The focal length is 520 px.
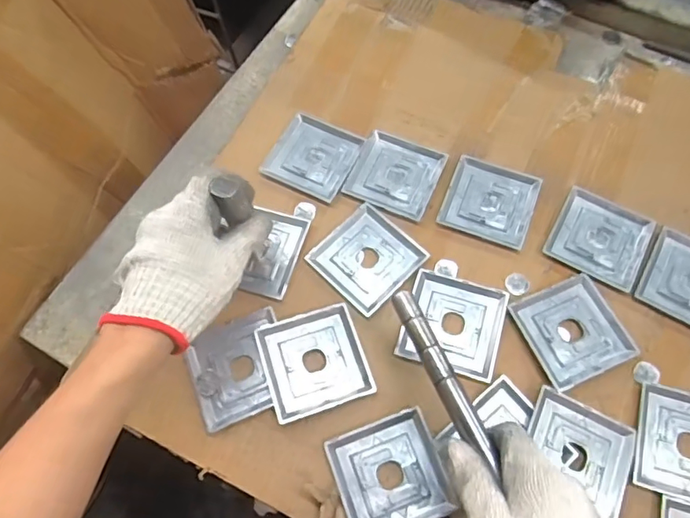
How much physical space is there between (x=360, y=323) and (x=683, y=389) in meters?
0.295

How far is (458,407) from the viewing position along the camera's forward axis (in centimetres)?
38.0

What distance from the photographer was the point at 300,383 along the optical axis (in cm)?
47.5

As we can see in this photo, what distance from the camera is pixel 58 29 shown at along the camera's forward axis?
2.020ft

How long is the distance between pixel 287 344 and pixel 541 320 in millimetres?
241

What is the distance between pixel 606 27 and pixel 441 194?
32.6 centimetres

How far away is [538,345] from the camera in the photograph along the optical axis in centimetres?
47.7

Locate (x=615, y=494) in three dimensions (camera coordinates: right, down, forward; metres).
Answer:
(0.223, 0.194, 0.420)

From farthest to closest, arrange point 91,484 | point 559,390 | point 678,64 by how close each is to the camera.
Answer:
point 678,64 > point 559,390 > point 91,484

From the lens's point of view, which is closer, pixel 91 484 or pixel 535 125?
pixel 91 484

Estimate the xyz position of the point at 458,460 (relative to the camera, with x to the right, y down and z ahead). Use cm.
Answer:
(7.9, 14.0, 35.8)

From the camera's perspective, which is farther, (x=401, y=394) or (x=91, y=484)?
(x=401, y=394)

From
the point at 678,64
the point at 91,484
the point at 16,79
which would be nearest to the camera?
the point at 91,484

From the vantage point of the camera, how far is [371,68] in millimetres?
632

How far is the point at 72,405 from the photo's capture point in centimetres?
35.5

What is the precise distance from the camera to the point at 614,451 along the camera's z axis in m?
0.435

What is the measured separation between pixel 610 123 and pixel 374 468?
0.454 m

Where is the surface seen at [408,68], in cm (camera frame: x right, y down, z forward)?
(7.8, -23.1, 63.1)

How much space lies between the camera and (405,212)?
54.3 centimetres

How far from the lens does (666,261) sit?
0.509m

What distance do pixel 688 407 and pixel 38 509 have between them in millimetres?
511

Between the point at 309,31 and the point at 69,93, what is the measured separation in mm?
295

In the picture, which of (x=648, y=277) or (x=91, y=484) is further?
(x=648, y=277)
